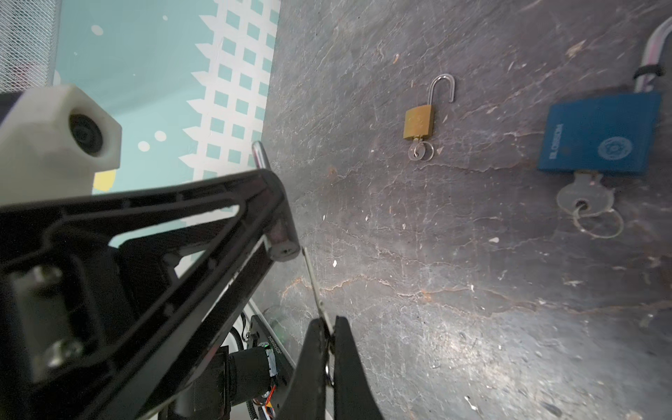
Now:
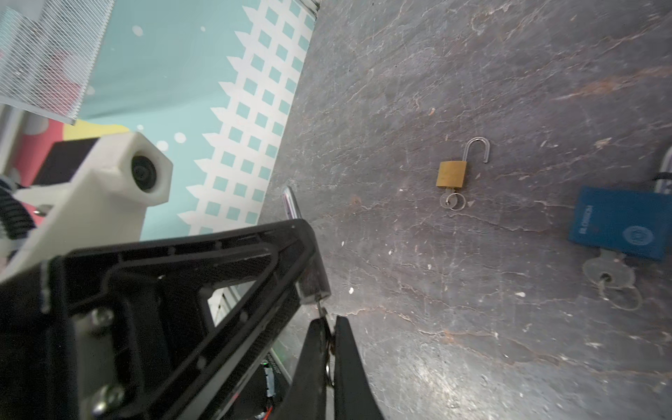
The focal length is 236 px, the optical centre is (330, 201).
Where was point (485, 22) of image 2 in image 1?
out of view
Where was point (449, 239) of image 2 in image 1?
[421, 194]
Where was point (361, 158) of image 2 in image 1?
[333, 126]
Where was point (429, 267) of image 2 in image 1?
[404, 226]
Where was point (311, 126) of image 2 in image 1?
[287, 103]
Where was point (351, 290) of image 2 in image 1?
[334, 263]
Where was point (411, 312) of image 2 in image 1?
[390, 276]
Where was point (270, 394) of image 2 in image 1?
[272, 373]
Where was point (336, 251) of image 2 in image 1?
[319, 226]
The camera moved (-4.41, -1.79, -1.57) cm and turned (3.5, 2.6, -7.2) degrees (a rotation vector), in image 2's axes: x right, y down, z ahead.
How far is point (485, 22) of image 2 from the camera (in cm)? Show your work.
Match in image 1: out of view, so can't triangulate
Depth ≈ 24.7 cm
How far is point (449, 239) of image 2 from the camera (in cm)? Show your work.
Match in image 1: (421, 194)
Lens distortion: small
Corrected for the turn = (421, 194) rotated by (-3.5, -2.6, 7.2) degrees = (408, 219)
Shift in x = 408 − 449 = -41 px
Pixels from centre = 408 − 330 = 78 px
Depth = (focal length × move right − pixels from centre × move ahead) ÷ shift = (236 × (-4.41) − 78 × (-1.57)) ÷ (-41) = (-1040.76 − (-122.46)) ÷ (-41) = -918.3 ÷ (-41) = 22.4 cm
